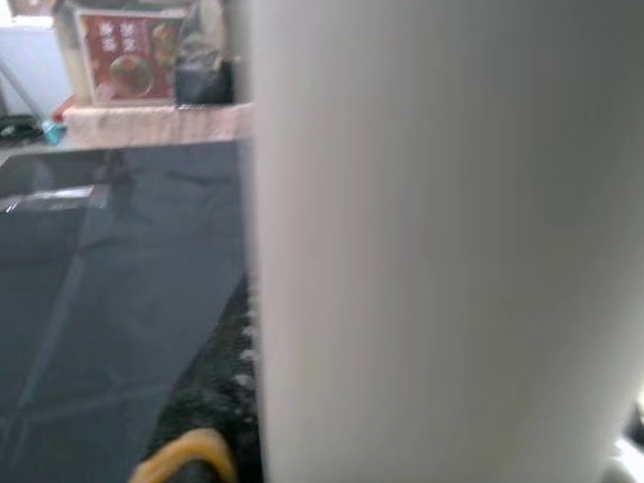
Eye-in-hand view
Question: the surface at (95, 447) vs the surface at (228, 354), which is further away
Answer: The surface at (95, 447)

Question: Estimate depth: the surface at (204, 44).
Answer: 0.942 m

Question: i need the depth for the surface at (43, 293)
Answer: 0.356 m

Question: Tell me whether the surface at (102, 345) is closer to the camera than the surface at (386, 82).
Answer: No

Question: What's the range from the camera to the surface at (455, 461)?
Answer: 0.064 m

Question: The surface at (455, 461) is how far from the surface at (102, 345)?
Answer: 0.295 m

